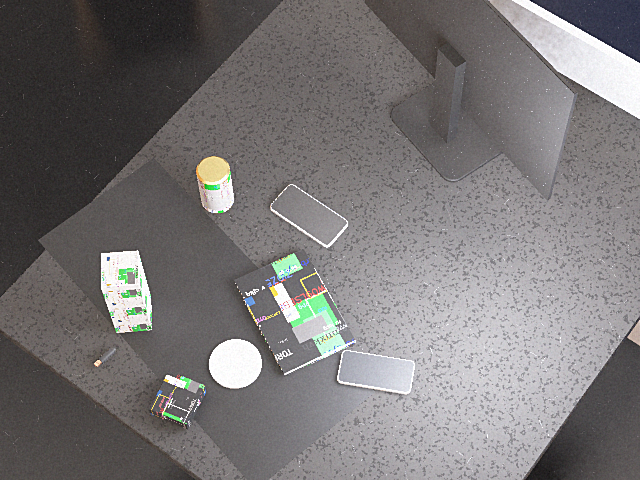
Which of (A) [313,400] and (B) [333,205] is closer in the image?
(A) [313,400]

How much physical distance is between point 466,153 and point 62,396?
4.429 ft

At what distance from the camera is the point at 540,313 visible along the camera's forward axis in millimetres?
2730

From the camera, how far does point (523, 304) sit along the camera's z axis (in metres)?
2.74

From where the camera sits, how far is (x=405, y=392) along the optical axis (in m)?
2.65

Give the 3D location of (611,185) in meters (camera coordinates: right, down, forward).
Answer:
(0.593, -0.111, 2.862)

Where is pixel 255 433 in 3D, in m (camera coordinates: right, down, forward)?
(-0.120, 0.360, 2.622)

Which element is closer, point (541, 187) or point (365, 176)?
point (541, 187)

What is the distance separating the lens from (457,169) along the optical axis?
287.4 centimetres

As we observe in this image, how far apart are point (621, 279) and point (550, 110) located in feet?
1.47

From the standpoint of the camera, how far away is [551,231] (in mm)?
2814

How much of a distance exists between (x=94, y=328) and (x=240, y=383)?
0.31 meters

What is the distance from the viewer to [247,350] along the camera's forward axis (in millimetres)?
2697

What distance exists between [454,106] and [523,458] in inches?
27.75

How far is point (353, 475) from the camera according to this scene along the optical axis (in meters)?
2.58

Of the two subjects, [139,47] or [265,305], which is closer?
[265,305]

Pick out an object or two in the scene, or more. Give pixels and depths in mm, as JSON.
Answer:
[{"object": "box", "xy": [126, 291], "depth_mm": 2570}, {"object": "phone", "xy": [376, 372], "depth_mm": 2667}]

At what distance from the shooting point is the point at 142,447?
11.698 ft
